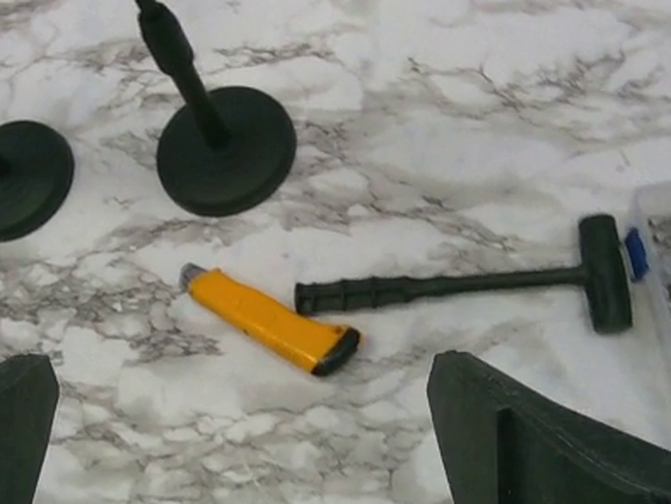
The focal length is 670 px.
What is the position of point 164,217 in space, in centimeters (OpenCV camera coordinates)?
(-13.1, -2.6, 50.5)

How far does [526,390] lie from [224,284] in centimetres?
35.5

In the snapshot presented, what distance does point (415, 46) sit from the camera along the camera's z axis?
1.736 ft

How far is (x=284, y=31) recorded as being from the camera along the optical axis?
1.833ft

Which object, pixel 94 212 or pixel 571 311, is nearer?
pixel 571 311

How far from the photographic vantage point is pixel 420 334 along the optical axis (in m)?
0.44

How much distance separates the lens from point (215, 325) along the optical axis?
0.46 meters

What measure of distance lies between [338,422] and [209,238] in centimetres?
16.7

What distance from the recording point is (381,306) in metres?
0.45

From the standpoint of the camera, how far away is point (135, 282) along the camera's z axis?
48.6 cm

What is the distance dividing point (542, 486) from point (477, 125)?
16.65 inches

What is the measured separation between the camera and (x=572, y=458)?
86 millimetres

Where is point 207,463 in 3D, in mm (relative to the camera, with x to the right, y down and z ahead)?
(-83, 137, 423)

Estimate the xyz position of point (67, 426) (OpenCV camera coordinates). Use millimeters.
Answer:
(-188, 122, 449)

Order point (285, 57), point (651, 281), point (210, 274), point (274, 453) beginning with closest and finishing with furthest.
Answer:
point (651, 281)
point (274, 453)
point (210, 274)
point (285, 57)

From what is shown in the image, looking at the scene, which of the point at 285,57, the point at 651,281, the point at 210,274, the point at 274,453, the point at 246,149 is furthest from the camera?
the point at 285,57

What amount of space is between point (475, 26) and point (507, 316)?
23.2cm

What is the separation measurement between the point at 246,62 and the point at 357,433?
0.31 meters

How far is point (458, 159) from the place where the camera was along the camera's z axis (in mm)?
483

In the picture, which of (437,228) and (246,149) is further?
(246,149)

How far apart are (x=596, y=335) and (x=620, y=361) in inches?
0.78

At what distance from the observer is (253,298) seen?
44.7cm

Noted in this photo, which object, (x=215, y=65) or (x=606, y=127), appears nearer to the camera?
(x=606, y=127)
